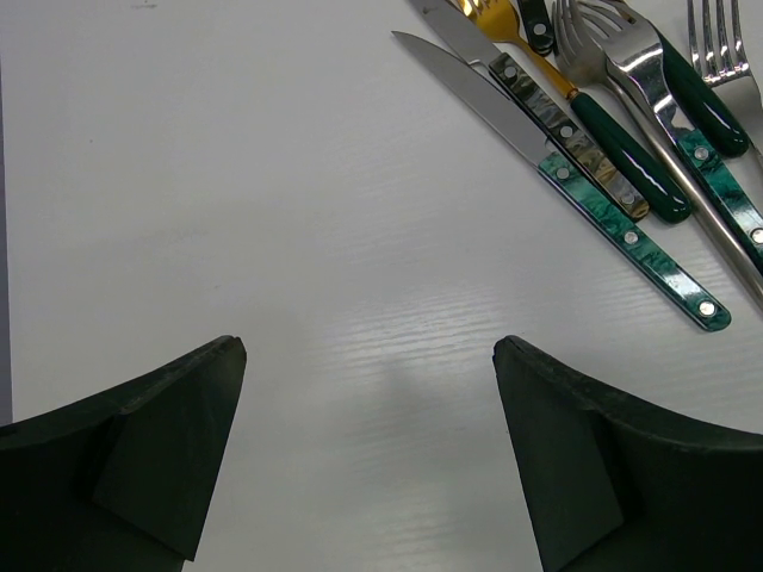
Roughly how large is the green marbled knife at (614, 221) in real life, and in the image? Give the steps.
Real size ≈ 21.8 cm
Opposite edges: (421, 39), (725, 327)
Size in pixels = sqrt((725 - 421)^2 + (327 - 39)^2) = 419 px
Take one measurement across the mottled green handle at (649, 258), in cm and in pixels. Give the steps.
Real size ≈ 11.4 cm
Opposite edges: (545, 160), (724, 328)
Size in pixels = sqrt((724 - 545)^2 + (328 - 160)^2) = 245 px
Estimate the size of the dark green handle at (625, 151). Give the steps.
Real size ≈ 8.1 cm
Opposite edges: (578, 95), (684, 219)
Size in pixels = sqrt((684 - 578)^2 + (219 - 95)^2) = 163 px
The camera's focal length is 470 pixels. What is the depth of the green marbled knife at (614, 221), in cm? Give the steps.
Depth = focal length * real size / size in pixels = 470 * 21.8 / 419 = 24.5 cm
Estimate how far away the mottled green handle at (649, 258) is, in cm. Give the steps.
Depth = focal length * real size / size in pixels = 470 * 11.4 / 245 = 21.9 cm
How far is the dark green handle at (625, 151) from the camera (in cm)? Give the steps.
Depth = focal length * real size / size in pixels = 470 * 8.1 / 163 = 23.4 cm
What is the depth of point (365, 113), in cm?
27.2
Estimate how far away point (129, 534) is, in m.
0.085
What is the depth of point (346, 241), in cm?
26.4
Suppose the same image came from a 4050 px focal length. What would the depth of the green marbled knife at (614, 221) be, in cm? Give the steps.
Depth = focal length * real size / size in pixels = 4050 * 21.8 / 419 = 210.7 cm
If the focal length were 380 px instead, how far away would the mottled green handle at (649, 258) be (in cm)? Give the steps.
Depth = focal length * real size / size in pixels = 380 * 11.4 / 245 = 17.7 cm
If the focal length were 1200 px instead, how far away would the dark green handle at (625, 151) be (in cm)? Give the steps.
Depth = focal length * real size / size in pixels = 1200 * 8.1 / 163 = 59.6 cm
